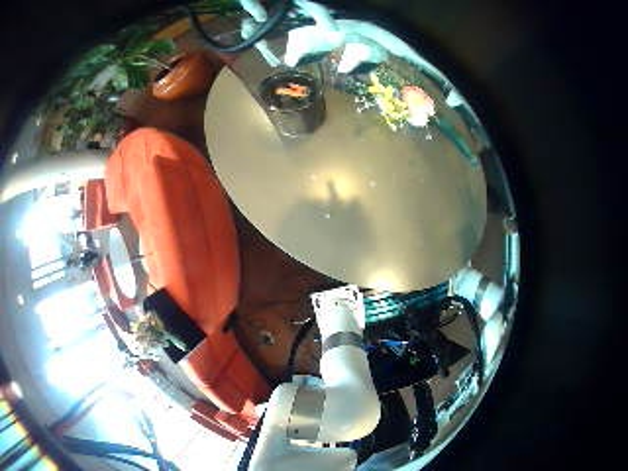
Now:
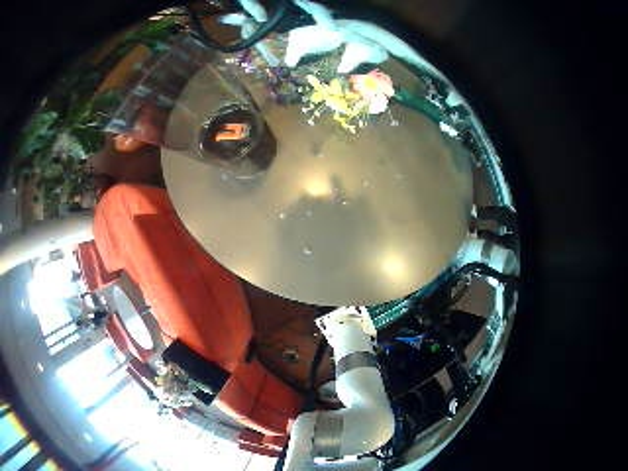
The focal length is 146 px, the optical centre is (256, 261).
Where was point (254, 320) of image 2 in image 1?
[241, 293]
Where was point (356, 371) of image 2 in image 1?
[345, 349]
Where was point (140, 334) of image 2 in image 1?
[126, 281]
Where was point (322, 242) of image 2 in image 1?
[343, 213]
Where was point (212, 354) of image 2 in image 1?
[194, 311]
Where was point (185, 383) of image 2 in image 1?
[159, 335]
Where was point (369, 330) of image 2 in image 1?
[361, 319]
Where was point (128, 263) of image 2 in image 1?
[133, 207]
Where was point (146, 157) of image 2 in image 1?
[178, 111]
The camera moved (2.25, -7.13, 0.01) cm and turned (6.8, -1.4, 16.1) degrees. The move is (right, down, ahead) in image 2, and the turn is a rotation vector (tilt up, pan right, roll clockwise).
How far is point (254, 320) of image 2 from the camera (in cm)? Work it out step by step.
Same point in image 1: (241, 293)
Lens distortion: small
Without the rotation = (241, 293) rotated by (-6.8, 1.4, -16.1) degrees = (256, 314)
Shift in y = 314 - 320 = -6 px, too small to triangulate
Estimated depth ≈ 126.5 cm
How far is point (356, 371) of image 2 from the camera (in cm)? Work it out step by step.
Same point in image 1: (345, 349)
Lens distortion: too large to triangulate
Estimated depth ≈ 18.8 cm
